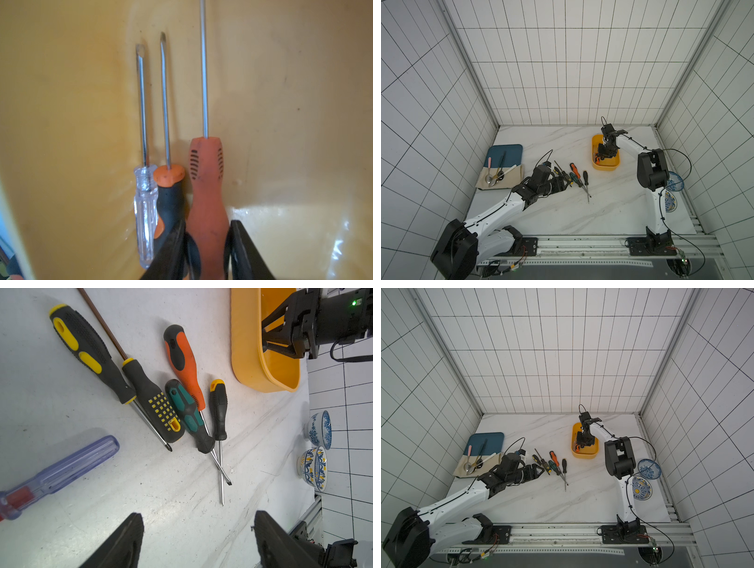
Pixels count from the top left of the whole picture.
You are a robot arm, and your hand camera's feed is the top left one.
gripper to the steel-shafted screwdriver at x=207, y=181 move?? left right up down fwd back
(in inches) left by 0.0 inches, up by 1.4 inches, back by 0.0 inches
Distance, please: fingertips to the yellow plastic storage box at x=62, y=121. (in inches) 3.6 inches
